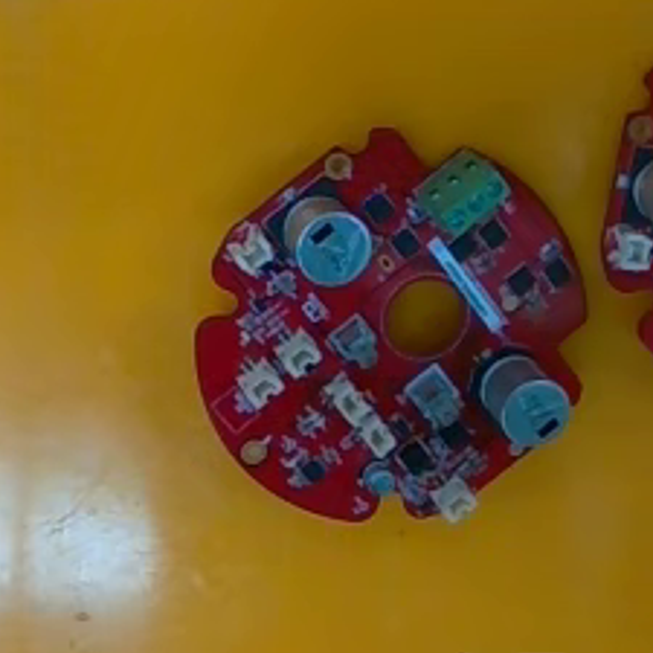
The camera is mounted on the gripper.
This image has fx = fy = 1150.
Guess how far the circuit board at pixel (306,378) is from the lens. (Unit: centimeters) Tell me briefly.
Depth: 25.8 centimeters.
Edge to edge, how wide is the circuit board at pixel (306,378), in centimeters? Tell me briefly.
Around 9.1 centimeters across.
